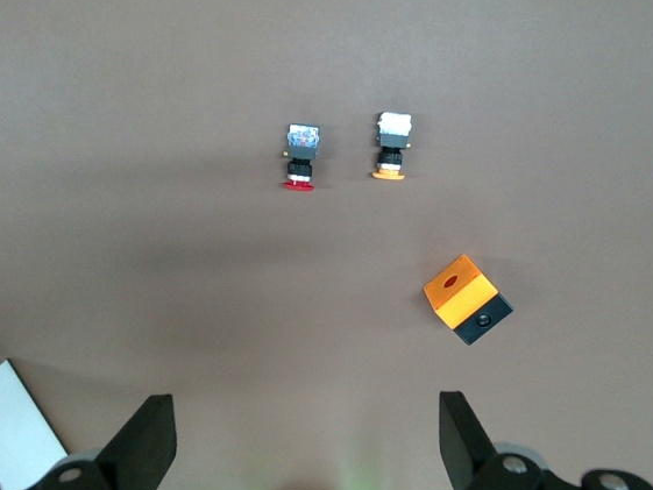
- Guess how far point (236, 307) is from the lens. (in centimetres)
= 61.7
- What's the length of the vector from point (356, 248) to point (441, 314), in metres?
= 0.136
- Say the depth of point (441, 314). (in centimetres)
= 53.4
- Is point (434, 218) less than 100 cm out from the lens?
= yes
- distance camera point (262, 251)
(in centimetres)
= 59.2
